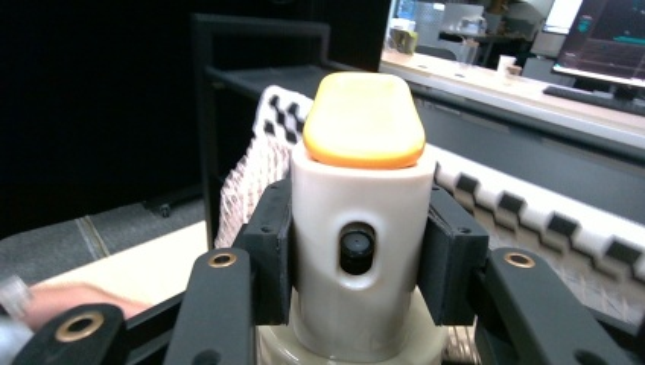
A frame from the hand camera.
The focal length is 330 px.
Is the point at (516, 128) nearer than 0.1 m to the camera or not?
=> No
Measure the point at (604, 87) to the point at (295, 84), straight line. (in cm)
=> 171.0 cm
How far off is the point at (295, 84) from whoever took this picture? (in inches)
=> 9.7 in
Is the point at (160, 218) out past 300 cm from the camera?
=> No
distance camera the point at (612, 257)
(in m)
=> 0.103 m
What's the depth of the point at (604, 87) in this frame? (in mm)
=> 1396 mm
